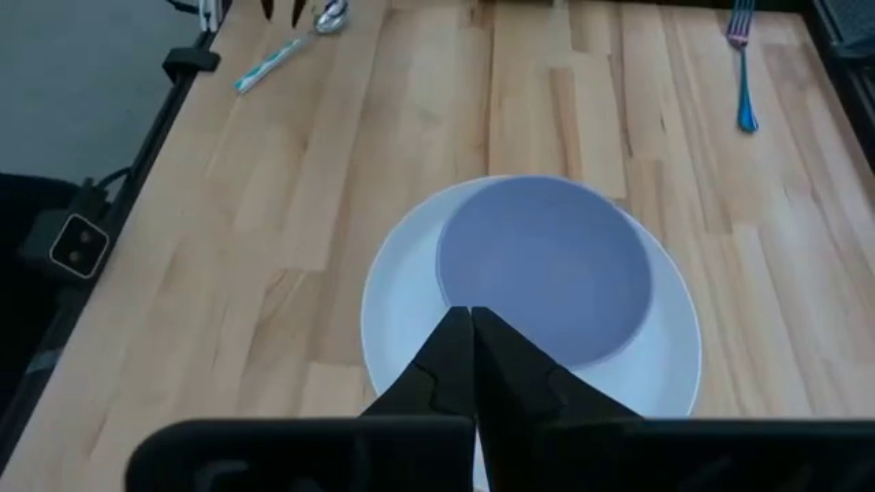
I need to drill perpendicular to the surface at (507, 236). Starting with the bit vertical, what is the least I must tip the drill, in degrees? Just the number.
54

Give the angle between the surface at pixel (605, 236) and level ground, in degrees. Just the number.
62

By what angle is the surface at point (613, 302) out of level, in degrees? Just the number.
64

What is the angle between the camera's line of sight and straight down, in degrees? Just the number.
28

